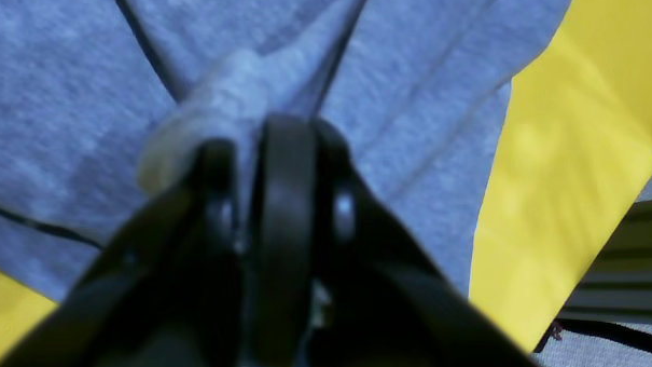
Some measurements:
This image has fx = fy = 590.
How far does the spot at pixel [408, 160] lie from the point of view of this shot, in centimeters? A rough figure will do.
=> 23
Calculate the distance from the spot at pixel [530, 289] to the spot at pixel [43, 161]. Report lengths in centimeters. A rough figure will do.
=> 21
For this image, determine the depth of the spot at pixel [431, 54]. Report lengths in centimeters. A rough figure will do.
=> 25
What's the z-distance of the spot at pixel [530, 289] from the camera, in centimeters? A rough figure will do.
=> 27
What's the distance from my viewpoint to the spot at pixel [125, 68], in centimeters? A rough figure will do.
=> 22
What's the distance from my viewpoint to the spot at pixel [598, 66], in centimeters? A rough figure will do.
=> 32
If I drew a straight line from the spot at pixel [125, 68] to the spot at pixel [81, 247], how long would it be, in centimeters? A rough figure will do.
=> 7
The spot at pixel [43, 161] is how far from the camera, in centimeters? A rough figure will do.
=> 20
